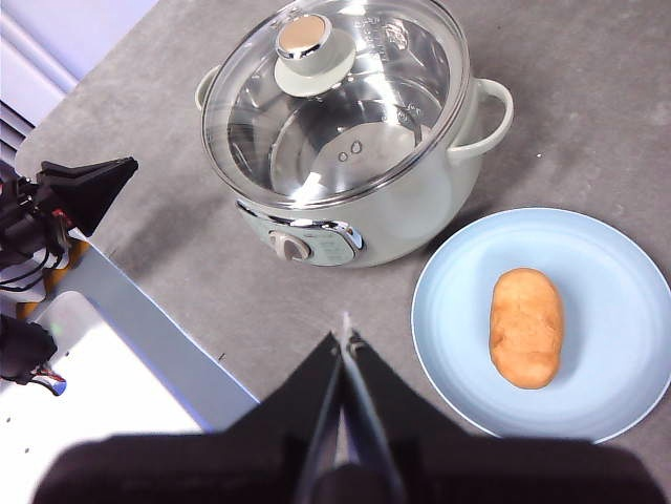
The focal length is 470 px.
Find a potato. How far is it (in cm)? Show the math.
Location: (527, 326)
Edge pixels: (524, 387), (529, 268)
Size in pixels = √((529 − 524)² + (387 − 268)²) = 119 px
Real size ≈ 9.0 cm
Depth = focal length × real size ÷ size in pixels = 470 × 9.0 ÷ 119 = 35.5 cm
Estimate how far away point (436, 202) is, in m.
0.394
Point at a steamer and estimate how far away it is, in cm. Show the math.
Location: (419, 209)
Edge pixels: (240, 209), (465, 41)
Size in pixels = √((465 − 240)² + (209 − 41)²) = 281 px
Real size ≈ 22.9 cm
Depth = focal length × real size ÷ size in pixels = 470 × 22.9 ÷ 281 = 38.3 cm
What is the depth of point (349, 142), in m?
0.528
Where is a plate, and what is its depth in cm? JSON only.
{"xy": [608, 284], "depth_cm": 39.2}
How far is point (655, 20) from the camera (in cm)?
49.4
